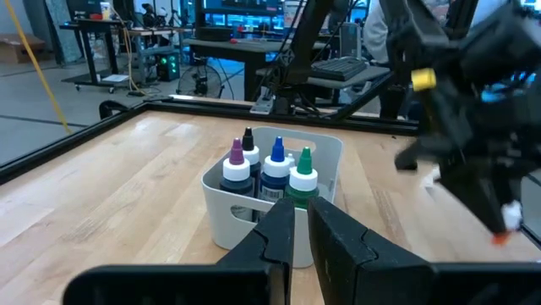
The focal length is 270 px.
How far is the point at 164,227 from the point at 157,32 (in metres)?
4.665

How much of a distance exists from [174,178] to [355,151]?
1.182 feet

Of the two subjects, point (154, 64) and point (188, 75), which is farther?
point (154, 64)

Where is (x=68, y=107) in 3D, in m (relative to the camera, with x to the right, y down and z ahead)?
(-2.306, -0.542, 3.051)

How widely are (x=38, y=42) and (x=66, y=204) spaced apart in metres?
6.084

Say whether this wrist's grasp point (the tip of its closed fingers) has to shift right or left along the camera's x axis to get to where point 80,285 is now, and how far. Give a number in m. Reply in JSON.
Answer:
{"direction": "left", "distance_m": 0.036}

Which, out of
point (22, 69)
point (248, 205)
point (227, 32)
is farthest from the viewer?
point (22, 69)

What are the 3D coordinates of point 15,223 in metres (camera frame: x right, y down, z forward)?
(-0.301, 0.079, 0.317)

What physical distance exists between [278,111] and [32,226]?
20.73 inches

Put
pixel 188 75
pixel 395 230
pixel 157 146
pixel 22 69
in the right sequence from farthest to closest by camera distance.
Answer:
pixel 22 69 → pixel 188 75 → pixel 157 146 → pixel 395 230

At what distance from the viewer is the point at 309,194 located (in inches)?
10.59

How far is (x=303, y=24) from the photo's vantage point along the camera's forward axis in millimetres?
580

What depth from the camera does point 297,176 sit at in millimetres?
266

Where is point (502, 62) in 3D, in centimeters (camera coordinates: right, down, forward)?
(23.5, -9.5, 27.8)

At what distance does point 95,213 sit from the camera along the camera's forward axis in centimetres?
34.2

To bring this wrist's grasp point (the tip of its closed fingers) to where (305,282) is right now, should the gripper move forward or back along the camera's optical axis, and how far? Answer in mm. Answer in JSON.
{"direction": "forward", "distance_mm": 160}

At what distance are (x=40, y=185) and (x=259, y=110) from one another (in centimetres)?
47.0

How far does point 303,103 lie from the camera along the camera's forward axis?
2.446 feet

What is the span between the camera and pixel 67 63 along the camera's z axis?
16.057ft

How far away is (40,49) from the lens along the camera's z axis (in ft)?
15.433

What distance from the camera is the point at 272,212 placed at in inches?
3.47

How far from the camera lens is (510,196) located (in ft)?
0.923

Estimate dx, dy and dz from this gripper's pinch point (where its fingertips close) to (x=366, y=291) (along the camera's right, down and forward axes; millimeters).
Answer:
(9, 9, -54)

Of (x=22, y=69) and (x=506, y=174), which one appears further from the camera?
(x=22, y=69)

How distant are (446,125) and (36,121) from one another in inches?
132.87

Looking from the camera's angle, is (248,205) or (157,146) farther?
(157,146)

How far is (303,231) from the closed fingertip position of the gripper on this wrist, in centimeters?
15.5
